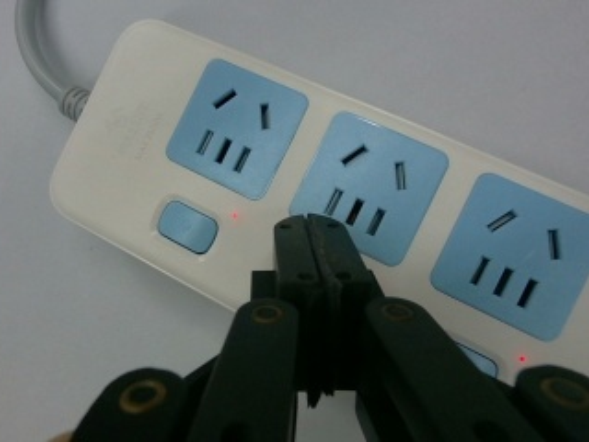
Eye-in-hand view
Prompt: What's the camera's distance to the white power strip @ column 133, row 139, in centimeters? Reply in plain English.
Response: Along the camera's viewing axis, the white power strip @ column 133, row 139 is 12.0 cm out.

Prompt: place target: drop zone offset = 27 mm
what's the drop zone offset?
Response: The drop zone offset is 27 mm.

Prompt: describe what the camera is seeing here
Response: A white power strip with blue socket panels and blue switches lies at an angle on a plain, light surface. A gray cord leaves its upper-left end, and small red lights glow near the switches. A black gripper with its jaws together reaches in from the bottom, over the strip.

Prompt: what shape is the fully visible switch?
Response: Rectangular with rounded corners

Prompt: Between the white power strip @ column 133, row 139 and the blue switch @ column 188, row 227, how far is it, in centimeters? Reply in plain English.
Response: Measured in 3D, the distance from the blue switch @ column 188, row 227 to the white power strip @ column 133, row 139 is 3.3 cm.

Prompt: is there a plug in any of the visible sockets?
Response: No, all the visible sockets are empty.

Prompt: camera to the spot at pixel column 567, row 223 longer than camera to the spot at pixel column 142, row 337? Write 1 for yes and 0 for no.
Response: 0

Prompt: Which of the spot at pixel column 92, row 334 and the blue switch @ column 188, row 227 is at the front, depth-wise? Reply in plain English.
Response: Between the spot at pixel column 92, row 334 and the blue switch @ column 188, row 227, the lens is nearest to the blue switch @ column 188, row 227.

